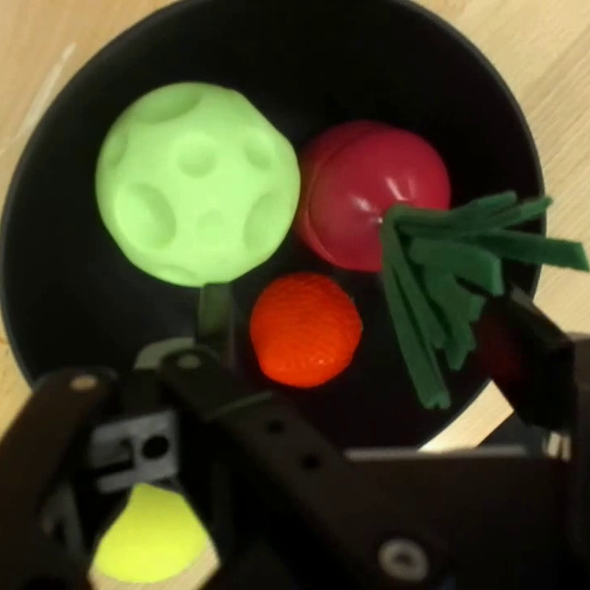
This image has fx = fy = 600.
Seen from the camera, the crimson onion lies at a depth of 187 millimetres.
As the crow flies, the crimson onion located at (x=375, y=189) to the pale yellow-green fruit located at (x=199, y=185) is 55 millimetres.
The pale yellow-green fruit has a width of 62 millimetres.
